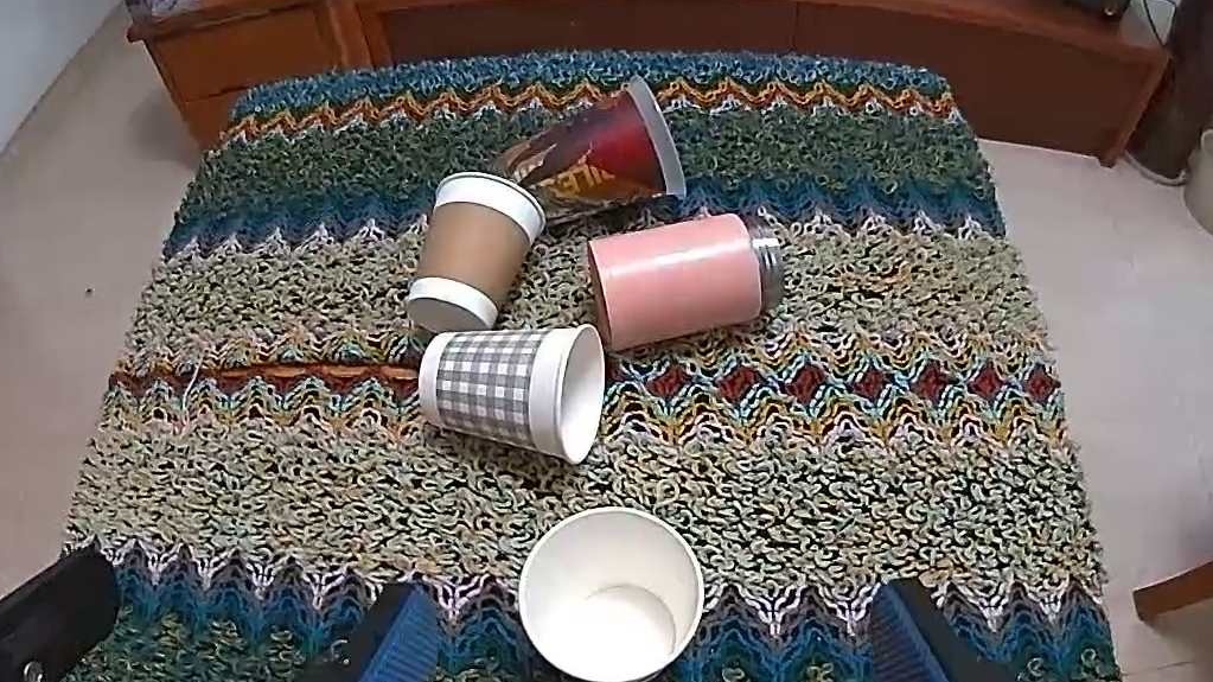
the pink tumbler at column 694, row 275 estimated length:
0.109 meters
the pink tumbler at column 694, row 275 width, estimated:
0.062 meters
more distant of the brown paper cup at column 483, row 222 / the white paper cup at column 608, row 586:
the brown paper cup
